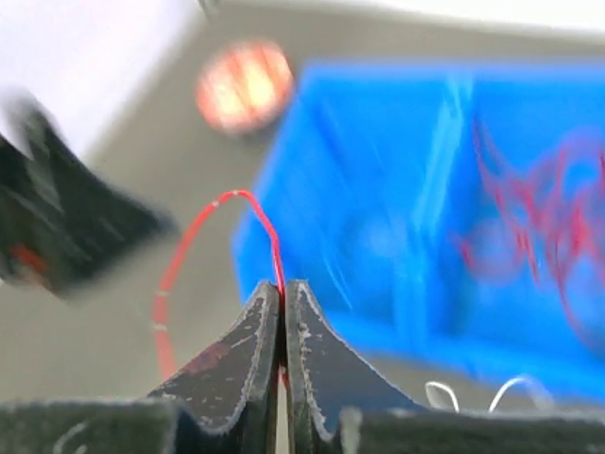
From the camera's point of view, how much farther is the spot at [147, 61] than the spot at [582, 264]? Round it. Spell it out.
Answer:
Forty-two centimetres
What's the length of the vector from the spot at [486, 93] to the spot at [322, 26]? Round it. Spell it out.
Answer:
Thirty-five centimetres
How far into the scene is the spot at [118, 79], counting from the camera? Round it. Spell it out.
Answer:
Eighty-seven centimetres
Less than 30 centimetres between the lens and the spot at [229, 102]? Reply YES or NO.
Answer:
NO
how far is the spot at [582, 264] from the spot at [147, 61] in real life
Round it. Spell it out.
Answer:
Seventy-one centimetres
What distance is the spot at [322, 26] from the camera at? Round it. Spell it out.
Answer:
Seventy-seven centimetres
What depth would a depth sensor at the camera report for the spot at [486, 93]? Round it. Spell it out.
Answer:
Forty-nine centimetres
